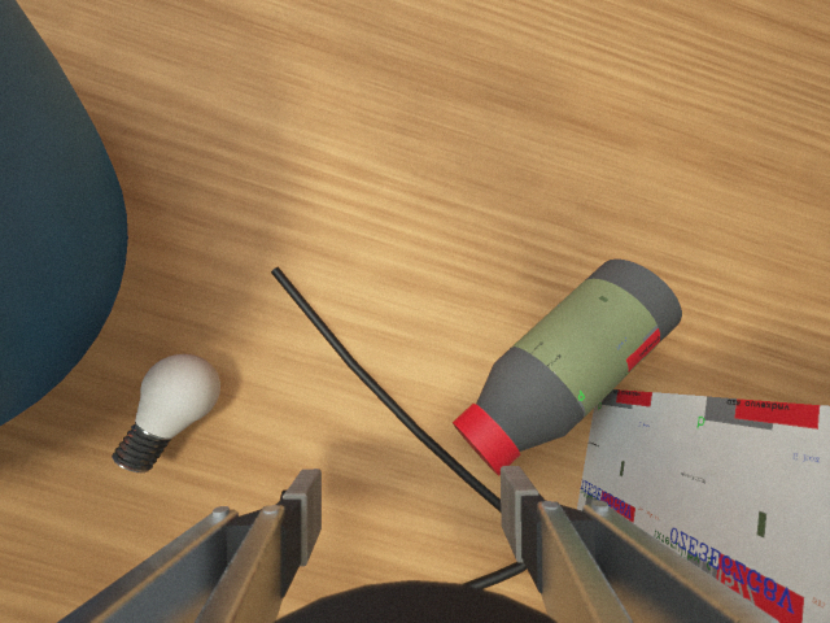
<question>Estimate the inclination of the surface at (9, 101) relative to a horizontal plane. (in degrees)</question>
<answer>82°</answer>
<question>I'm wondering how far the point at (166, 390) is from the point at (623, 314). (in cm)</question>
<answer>19.3 centimetres</answer>
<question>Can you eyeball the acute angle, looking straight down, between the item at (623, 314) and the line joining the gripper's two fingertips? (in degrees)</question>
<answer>40°</answer>
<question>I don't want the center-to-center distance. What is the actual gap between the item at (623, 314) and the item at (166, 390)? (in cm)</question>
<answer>10.6 centimetres</answer>
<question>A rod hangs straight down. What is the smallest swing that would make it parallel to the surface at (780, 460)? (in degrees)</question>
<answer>0°</answer>
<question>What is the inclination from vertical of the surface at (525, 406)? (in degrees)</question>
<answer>65°</answer>
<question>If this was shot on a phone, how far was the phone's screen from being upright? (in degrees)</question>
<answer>80°</answer>
